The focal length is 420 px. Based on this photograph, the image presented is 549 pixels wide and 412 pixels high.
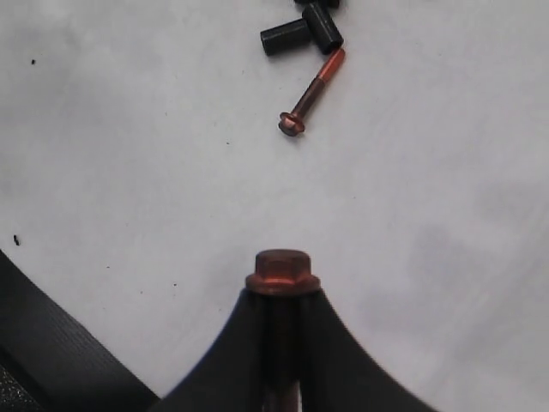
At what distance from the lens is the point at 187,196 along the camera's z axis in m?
0.305

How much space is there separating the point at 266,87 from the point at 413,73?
10.9cm

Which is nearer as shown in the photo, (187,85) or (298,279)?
(298,279)

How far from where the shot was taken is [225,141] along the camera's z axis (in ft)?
1.018

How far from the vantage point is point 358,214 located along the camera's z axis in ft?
0.972

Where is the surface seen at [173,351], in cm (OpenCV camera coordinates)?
(-7.1, 11.1, 28.8)

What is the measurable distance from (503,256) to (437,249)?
43 mm

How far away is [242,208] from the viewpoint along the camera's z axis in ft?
0.990

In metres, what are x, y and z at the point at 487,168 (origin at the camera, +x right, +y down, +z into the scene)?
(0.146, -0.013, 0.296)

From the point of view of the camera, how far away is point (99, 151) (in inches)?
12.39

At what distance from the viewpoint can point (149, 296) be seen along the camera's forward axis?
0.295 meters

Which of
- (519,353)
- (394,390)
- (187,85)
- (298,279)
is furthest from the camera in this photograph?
(187,85)

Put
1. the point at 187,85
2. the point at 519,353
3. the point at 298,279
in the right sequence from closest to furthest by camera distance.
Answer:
the point at 298,279, the point at 519,353, the point at 187,85

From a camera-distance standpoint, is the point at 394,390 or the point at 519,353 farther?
the point at 519,353

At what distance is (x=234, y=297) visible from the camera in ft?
0.958

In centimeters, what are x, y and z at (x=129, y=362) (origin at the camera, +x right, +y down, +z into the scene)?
(-10.0, 11.8, 28.8)

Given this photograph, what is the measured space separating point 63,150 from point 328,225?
204 millimetres

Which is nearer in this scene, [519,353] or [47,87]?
[519,353]

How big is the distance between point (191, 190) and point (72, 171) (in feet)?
0.296

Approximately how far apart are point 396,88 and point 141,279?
0.228 m

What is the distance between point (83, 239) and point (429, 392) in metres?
0.257

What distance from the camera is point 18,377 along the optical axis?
0.945 feet

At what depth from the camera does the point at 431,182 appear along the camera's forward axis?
0.297 m
